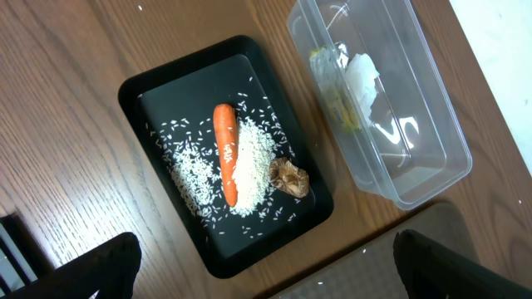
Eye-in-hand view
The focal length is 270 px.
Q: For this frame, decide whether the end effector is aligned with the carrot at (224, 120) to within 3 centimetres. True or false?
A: false
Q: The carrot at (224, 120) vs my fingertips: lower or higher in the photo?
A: higher
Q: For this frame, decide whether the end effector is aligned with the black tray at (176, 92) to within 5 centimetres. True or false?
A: false
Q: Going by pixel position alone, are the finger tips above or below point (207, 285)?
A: above
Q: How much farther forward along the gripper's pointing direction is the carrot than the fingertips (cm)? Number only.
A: 26.3
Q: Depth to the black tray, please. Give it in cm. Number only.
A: 36.3
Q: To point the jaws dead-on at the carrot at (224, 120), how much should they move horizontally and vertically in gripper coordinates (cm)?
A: left by 5.6 / down by 4.9
